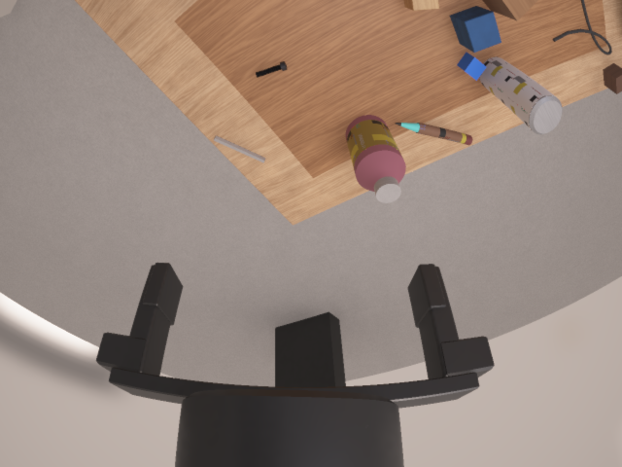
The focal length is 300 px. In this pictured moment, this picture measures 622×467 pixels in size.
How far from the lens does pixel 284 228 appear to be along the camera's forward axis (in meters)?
1.690

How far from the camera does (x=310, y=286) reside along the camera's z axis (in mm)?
2173

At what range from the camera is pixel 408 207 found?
1.611 meters

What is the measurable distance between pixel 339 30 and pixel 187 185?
1.283m

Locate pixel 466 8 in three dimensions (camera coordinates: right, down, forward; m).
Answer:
(0.197, -0.286, 0.276)

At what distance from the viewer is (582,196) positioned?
1567 millimetres

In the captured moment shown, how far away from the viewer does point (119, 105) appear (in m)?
1.046

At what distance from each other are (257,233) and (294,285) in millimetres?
611

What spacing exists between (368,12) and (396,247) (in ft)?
5.544

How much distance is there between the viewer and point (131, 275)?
2.002 meters

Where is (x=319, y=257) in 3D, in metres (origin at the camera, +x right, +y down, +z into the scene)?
(0.052, 0.150, 1.911)

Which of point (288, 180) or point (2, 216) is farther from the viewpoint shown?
point (2, 216)

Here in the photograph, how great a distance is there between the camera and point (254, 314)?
2.490m

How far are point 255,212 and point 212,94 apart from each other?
1.234 metres

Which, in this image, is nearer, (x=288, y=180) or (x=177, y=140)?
(x=288, y=180)

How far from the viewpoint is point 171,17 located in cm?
27.8

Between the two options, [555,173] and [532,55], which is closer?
[532,55]
